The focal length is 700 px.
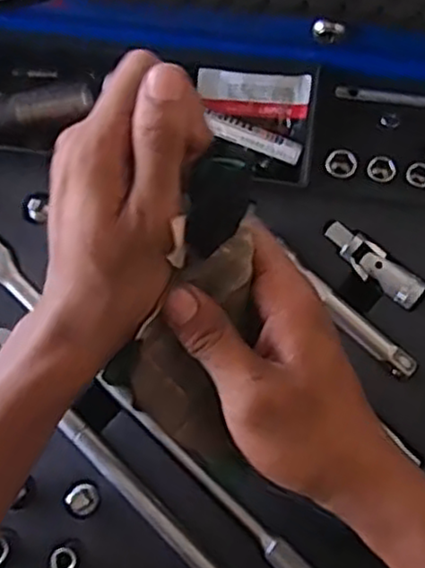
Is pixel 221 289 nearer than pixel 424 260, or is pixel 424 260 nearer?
pixel 221 289

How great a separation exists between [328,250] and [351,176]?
5.1cm

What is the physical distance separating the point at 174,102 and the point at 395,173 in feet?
0.637

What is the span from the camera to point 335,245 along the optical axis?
0.436 m

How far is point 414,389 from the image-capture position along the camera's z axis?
0.410 meters

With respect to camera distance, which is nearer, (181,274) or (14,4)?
(181,274)

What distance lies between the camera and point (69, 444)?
416 mm

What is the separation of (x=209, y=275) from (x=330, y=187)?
0.487 ft

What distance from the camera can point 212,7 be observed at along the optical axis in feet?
1.326

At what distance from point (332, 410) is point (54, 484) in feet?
0.578

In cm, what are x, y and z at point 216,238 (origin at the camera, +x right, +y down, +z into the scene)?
(0.2, -2.1, 31.4)

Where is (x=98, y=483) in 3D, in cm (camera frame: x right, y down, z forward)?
(-6.3, 11.1, 41.6)

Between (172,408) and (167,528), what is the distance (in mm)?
90

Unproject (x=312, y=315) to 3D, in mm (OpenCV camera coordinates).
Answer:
(46, 14, 326)

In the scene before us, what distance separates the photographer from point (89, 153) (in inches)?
11.80

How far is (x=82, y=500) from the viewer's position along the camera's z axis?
40.6 cm

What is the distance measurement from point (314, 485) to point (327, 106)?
245 millimetres

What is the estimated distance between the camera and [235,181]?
31.5 centimetres

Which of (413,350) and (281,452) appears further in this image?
(413,350)

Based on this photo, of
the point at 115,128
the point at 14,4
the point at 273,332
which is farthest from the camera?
the point at 14,4

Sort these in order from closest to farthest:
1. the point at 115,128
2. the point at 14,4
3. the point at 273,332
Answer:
the point at 115,128 → the point at 273,332 → the point at 14,4

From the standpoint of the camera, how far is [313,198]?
44.1cm

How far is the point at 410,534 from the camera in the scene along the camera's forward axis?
1.069ft
